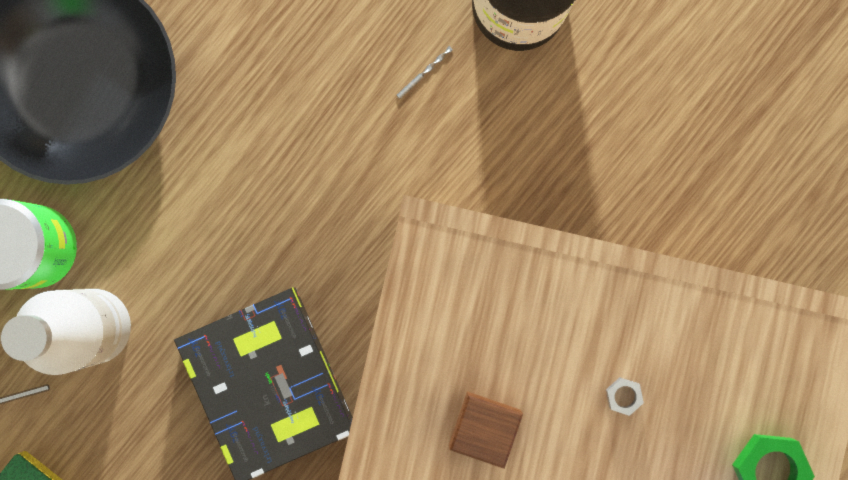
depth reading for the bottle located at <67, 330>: 1.2 metres
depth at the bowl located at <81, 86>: 1.3 metres
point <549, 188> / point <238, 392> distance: 0.3 metres
